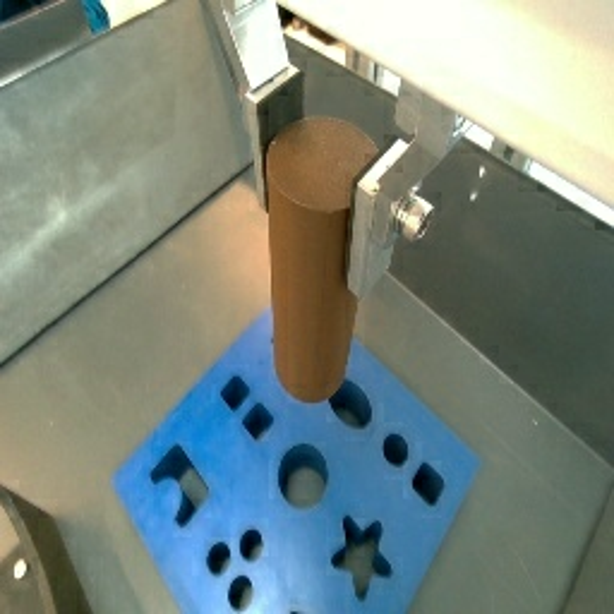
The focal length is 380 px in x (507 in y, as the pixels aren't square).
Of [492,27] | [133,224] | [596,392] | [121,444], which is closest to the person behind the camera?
[492,27]

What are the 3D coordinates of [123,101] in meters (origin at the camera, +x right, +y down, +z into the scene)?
(-0.235, -0.205, 0.495)

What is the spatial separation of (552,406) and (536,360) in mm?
42

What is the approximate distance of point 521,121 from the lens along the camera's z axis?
6.5 centimetres

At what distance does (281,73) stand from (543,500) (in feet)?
1.241

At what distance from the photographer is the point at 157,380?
0.428 metres

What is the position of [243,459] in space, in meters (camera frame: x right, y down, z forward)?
(-0.050, 0.101, 0.329)

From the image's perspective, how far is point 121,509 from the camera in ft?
1.192

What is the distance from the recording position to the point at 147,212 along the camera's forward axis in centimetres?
52.0

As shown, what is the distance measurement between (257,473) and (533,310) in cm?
28.4

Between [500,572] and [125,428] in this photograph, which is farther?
[125,428]

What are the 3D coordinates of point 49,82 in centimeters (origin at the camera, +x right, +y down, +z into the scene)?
(-30.3, -20.3, 44.7)

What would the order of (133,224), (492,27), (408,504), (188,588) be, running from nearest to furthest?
(492,27) → (188,588) → (408,504) → (133,224)

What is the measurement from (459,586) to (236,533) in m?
0.195

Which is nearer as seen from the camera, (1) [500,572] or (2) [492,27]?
(2) [492,27]

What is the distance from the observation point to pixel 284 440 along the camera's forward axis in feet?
1.100

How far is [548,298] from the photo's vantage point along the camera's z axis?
34.3 centimetres

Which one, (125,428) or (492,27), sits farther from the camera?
(125,428)

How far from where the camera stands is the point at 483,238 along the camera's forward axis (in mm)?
366

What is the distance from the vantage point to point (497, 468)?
1.197 ft

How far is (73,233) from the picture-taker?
1.557ft

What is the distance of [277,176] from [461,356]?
36.4cm

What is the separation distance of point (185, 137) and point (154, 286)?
17.3 cm
